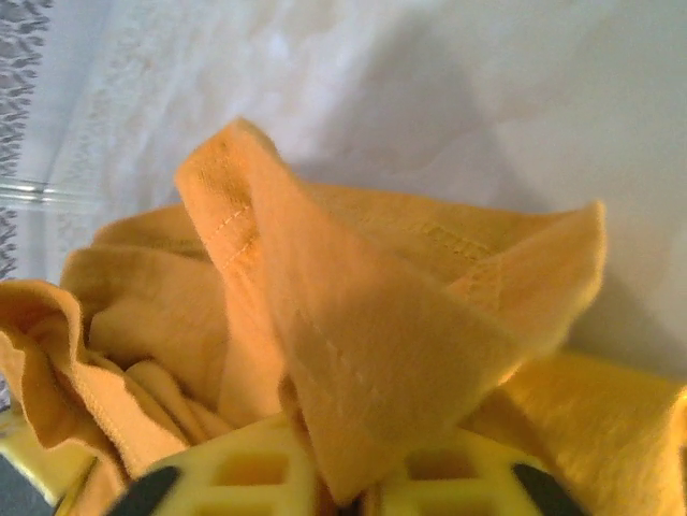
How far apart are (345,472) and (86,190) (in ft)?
1.61

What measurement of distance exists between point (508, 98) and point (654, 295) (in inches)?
2.19

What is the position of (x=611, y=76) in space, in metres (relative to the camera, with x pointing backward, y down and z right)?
(-0.087, -0.039, 0.056)

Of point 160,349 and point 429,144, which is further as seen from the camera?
point 160,349

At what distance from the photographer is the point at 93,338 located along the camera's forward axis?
0.15 metres

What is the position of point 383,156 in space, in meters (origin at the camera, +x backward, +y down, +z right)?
(-0.134, -0.034, 0.013)

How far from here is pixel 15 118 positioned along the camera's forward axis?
22.33 inches

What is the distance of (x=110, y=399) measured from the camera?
14.4 centimetres

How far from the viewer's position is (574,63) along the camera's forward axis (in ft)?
0.30

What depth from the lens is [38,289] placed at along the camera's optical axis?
0.17 metres

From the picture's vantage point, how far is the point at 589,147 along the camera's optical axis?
9.0 cm

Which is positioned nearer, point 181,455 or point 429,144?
point 181,455

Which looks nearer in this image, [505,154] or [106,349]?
[505,154]

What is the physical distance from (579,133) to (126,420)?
0.16m

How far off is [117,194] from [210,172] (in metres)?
0.29

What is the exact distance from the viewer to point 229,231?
117mm

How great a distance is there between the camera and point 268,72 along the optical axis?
185 millimetres
